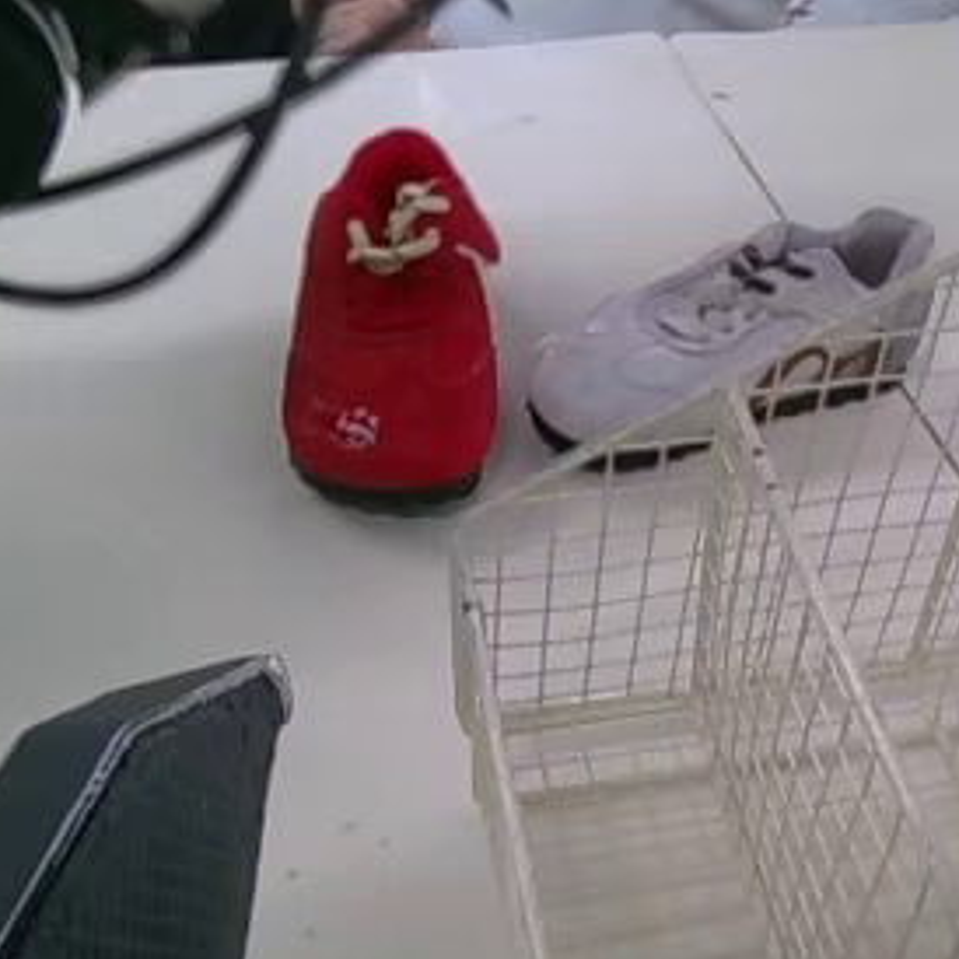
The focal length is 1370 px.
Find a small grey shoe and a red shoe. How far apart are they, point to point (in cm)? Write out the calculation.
Small grey shoe: pixel (761, 309), depth: about 47.7 cm
Red shoe: pixel (393, 351), depth: about 45.8 cm
Gap in the image plane: about 12.6 cm
Depth gap = 47.7 - 45.8 = 1.9 cm
Distance = sqrt(gap in the image plane^2 + depth gap^2) = sqrt(12.6^2 + 1.9^2) = 12.7 cm
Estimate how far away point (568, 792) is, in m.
0.393
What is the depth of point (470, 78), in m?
0.667
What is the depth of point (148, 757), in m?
0.078
